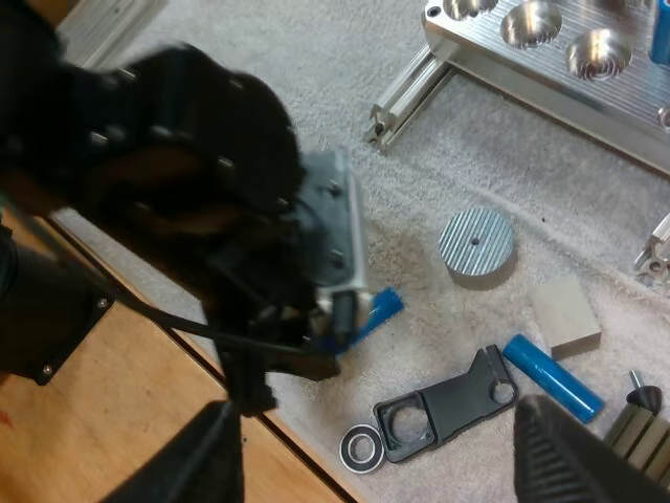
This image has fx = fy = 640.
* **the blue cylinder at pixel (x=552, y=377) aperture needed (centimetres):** 1.7
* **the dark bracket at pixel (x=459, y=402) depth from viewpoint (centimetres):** 40.5
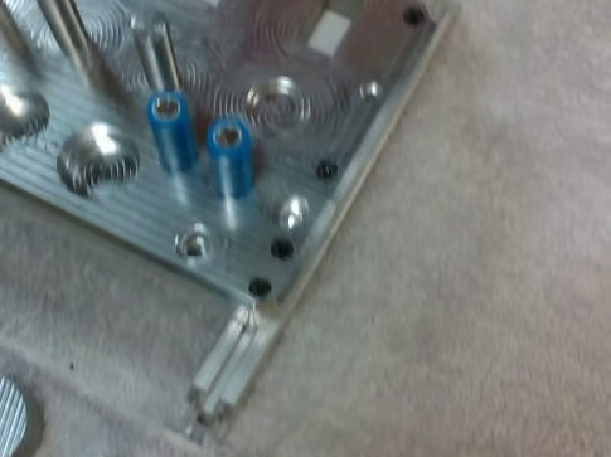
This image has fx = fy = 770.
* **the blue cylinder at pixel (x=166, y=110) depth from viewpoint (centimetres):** 33.6
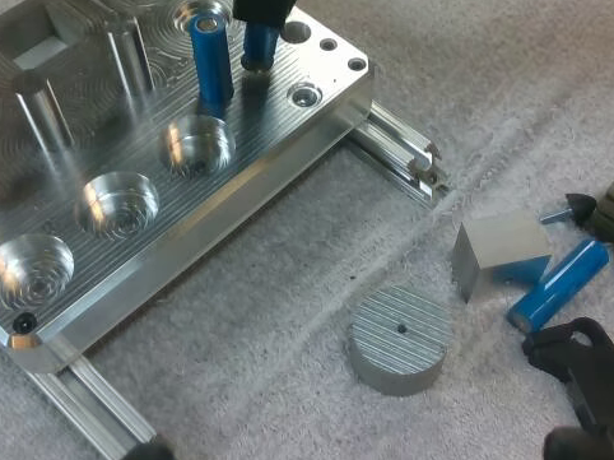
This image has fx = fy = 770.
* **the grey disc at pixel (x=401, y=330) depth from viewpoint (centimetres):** 38.5
